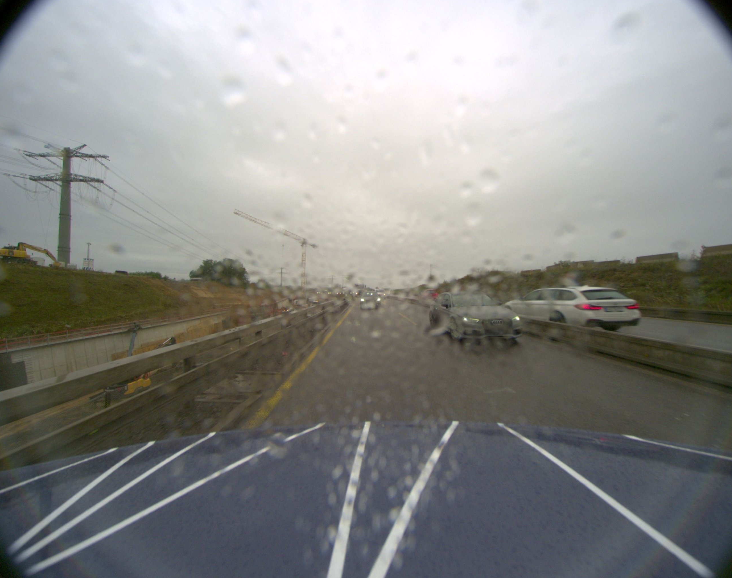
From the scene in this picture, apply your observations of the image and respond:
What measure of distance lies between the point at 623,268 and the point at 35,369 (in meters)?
61.0

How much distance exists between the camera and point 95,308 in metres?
42.8

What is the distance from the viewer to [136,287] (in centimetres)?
5613

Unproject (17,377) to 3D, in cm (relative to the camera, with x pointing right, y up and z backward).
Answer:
(-3735, -948, -2808)

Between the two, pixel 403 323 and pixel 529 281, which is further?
pixel 529 281

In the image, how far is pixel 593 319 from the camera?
7020 millimetres

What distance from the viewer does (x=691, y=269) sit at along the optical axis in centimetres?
1829

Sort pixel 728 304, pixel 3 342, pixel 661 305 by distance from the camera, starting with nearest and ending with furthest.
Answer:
pixel 661 305, pixel 728 304, pixel 3 342

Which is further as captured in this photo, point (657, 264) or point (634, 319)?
point (657, 264)

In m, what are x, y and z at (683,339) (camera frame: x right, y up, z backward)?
(6.93, -1.09, -5.55)

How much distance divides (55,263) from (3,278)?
589 inches

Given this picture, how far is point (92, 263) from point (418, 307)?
244ft

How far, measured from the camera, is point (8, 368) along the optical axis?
2750 centimetres

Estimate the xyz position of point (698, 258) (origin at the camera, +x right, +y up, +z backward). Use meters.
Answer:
(25.02, 2.27, -19.20)

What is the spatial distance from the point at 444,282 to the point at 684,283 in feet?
172

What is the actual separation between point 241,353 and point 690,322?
1074cm

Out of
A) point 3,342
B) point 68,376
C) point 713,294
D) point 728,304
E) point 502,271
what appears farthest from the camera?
point 502,271

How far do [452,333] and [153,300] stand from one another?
6785 centimetres

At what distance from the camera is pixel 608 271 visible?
22.5m

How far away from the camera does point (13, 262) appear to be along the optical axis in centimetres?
4476

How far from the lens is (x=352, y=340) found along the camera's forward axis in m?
8.57

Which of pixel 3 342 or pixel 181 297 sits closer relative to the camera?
pixel 3 342

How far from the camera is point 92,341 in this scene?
118 ft
